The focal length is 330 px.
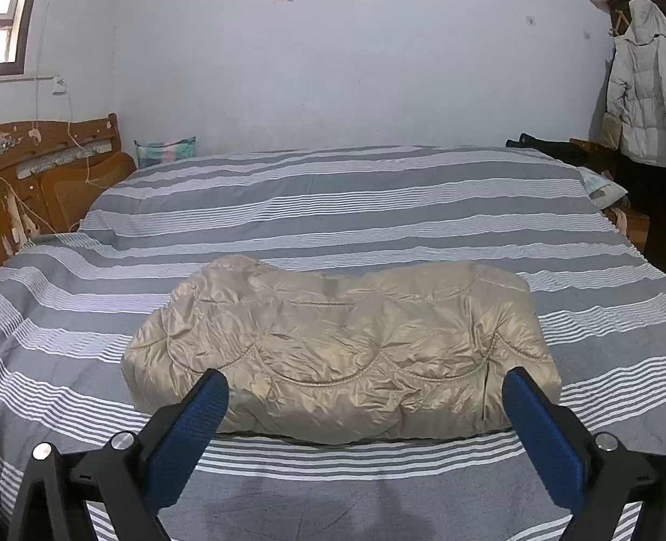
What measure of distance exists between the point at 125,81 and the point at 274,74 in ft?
3.251

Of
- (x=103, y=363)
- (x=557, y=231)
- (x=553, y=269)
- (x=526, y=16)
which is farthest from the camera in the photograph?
(x=526, y=16)

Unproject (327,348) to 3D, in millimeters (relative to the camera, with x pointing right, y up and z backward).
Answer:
(-6, -71, -299)

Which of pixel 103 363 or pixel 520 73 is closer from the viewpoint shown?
pixel 103 363

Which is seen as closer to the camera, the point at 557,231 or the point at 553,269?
the point at 553,269

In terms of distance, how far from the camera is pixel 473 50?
1384mm

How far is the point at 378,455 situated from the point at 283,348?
5.63 inches

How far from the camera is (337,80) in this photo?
4.978 ft

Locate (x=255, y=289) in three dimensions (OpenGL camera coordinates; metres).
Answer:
(-0.089, -0.021, -0.378)

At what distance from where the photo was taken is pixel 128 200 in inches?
46.26

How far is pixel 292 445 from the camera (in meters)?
0.312

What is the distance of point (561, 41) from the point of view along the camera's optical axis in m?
1.260

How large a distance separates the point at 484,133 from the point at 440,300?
160.7cm

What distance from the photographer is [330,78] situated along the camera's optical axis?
1.516 meters

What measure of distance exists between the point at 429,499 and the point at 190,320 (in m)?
0.305

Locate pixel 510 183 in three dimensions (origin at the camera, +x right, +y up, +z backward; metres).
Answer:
(0.623, 0.313, -1.037)

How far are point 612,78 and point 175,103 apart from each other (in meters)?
2.381

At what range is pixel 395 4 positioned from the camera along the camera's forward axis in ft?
4.332

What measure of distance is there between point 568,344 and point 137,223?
1375 mm

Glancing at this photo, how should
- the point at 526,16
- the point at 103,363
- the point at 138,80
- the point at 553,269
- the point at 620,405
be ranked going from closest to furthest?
1. the point at 620,405
2. the point at 103,363
3. the point at 553,269
4. the point at 526,16
5. the point at 138,80

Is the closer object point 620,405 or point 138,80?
point 620,405

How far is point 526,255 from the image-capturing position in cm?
72.9

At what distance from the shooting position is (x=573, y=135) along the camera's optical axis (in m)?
1.483
